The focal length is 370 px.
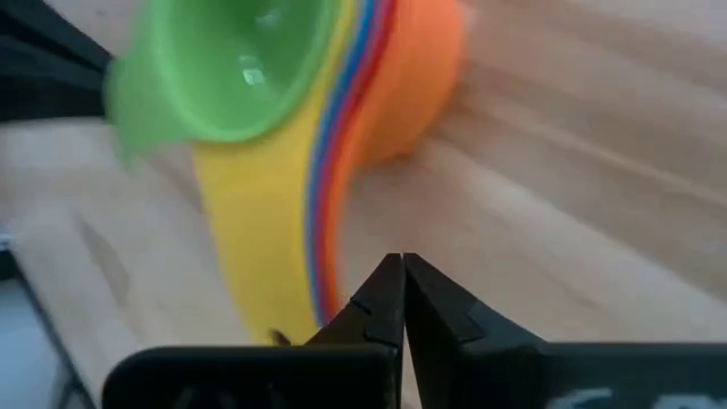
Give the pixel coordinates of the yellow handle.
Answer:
[260,245]

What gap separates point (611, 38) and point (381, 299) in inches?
3.91

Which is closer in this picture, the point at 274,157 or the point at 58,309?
the point at 274,157

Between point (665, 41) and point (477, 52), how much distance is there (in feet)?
0.167

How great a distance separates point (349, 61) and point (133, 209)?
23.3 centimetres

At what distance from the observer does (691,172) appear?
0.318 feet

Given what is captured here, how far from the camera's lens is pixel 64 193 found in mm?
314

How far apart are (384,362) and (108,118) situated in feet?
0.576

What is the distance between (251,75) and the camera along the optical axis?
0.111 metres

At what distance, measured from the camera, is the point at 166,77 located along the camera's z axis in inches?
4.26

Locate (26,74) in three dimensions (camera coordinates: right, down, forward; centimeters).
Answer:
(-12.4, -4.7, 13.2)

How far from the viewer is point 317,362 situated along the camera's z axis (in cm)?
3.4

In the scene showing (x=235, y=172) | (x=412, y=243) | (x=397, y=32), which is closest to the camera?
(x=397, y=32)

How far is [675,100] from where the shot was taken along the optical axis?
3.85 inches

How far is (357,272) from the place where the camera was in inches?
6.12

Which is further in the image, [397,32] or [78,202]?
[78,202]

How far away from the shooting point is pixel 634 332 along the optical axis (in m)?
0.105

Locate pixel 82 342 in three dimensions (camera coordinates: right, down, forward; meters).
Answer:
(-0.244, 0.116, 0.308)
